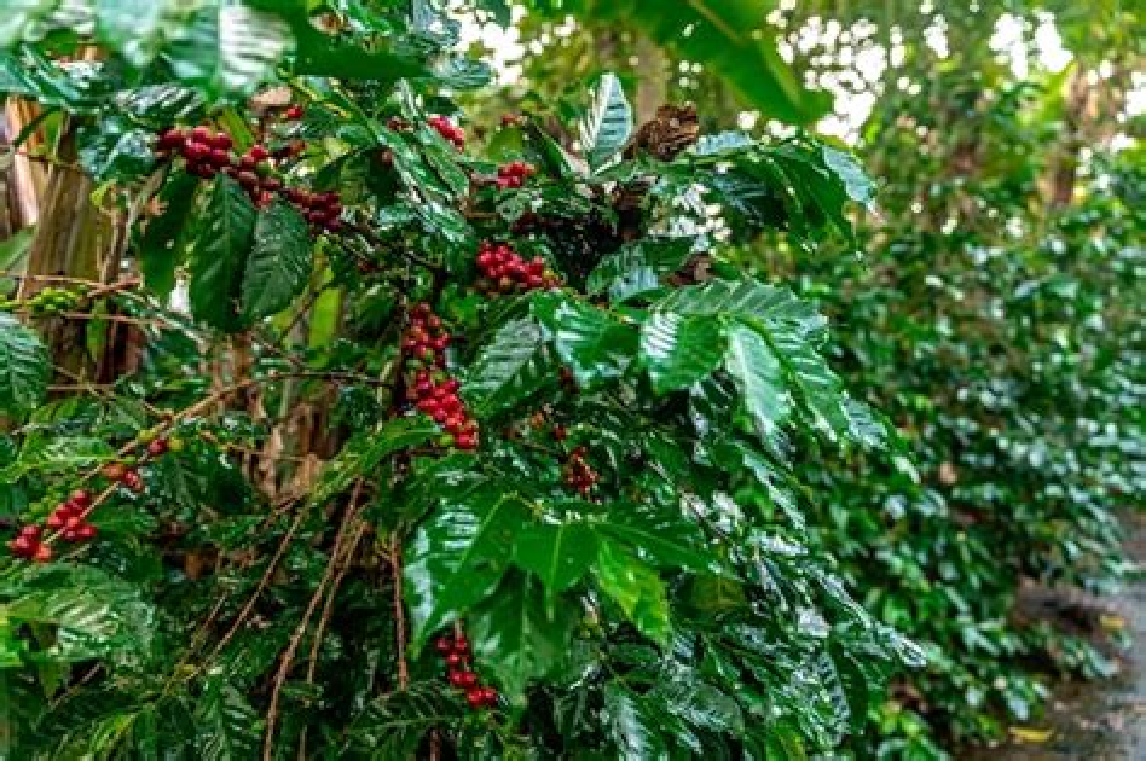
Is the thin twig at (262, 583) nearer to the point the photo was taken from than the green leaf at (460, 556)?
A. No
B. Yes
A
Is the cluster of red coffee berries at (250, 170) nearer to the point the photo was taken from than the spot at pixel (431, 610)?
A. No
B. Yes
A
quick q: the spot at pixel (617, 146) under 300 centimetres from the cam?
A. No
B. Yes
B
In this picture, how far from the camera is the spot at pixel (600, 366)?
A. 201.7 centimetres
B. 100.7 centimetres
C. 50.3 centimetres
B
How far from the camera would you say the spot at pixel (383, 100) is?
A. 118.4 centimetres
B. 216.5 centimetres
A
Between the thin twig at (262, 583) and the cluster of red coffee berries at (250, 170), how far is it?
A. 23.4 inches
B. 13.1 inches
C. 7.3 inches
B
